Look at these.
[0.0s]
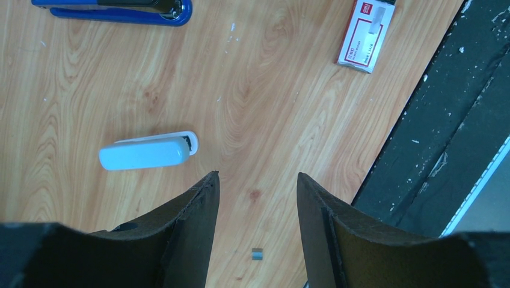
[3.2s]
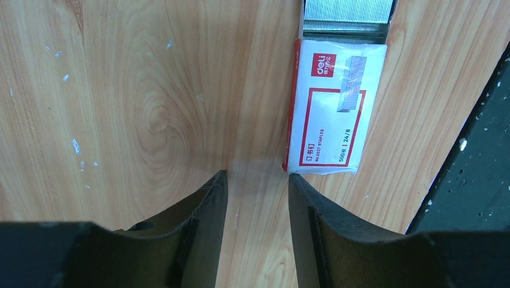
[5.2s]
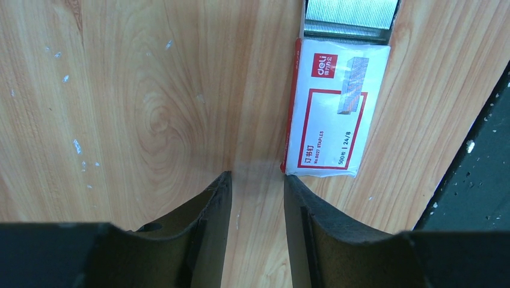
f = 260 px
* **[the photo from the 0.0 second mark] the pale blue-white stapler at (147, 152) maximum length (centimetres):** 10.8
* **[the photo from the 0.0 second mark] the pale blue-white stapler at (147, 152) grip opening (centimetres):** 3.4
